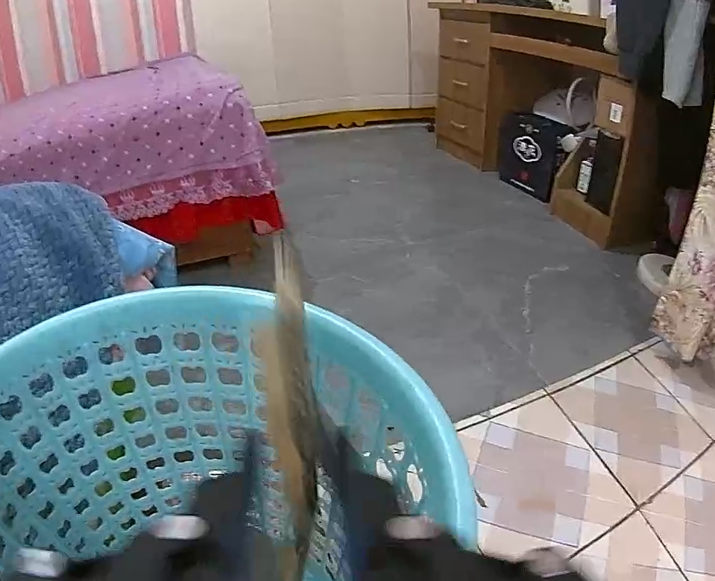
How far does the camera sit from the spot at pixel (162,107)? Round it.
About 90 centimeters from the camera.
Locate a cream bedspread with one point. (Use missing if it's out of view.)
missing
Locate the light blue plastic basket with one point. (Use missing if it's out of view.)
(8,428)
